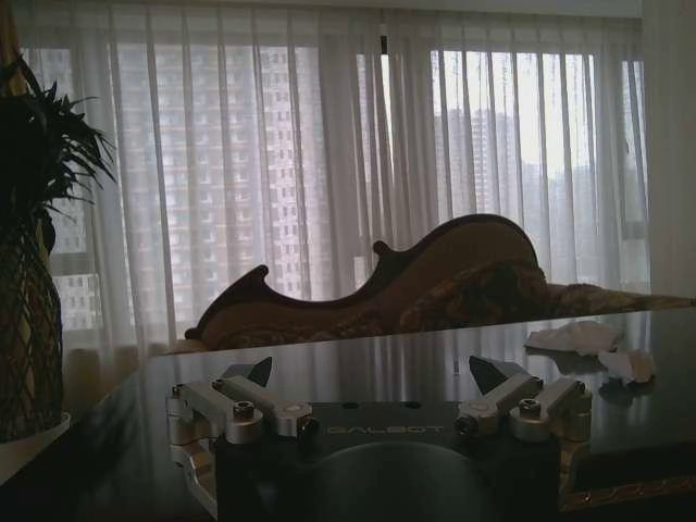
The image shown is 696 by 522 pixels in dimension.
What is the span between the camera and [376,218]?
2.590 metres

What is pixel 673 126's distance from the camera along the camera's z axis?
2.173 meters

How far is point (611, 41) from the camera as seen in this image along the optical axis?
284.5 cm

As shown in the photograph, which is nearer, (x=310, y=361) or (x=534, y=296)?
(x=310, y=361)

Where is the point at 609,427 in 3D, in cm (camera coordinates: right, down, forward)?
(20.6, 12.8, 33.4)

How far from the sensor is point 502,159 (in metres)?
2.730

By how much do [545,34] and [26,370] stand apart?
132.73 inches

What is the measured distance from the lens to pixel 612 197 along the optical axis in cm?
288.8

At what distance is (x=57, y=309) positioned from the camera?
1707mm

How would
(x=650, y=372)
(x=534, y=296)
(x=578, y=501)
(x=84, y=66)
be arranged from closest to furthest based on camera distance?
(x=578, y=501), (x=650, y=372), (x=534, y=296), (x=84, y=66)

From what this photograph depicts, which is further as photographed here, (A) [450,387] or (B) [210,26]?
(B) [210,26]

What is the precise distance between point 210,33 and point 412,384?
8.302 feet

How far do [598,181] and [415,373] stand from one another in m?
2.929

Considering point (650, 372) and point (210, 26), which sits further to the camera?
point (210, 26)

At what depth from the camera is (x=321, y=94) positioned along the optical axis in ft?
8.199

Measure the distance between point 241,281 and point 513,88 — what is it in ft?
6.965

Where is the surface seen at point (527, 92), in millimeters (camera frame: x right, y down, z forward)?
(1158, -1118, 2750)

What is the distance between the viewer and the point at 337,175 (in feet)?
8.305

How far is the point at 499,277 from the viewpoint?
5.881 ft

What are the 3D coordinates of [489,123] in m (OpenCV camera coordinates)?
(0.896, -0.905, 2.712)

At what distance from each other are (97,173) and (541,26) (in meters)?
2.851

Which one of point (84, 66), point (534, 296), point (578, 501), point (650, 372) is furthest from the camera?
point (84, 66)

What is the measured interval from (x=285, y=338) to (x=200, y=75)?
64.09 inches
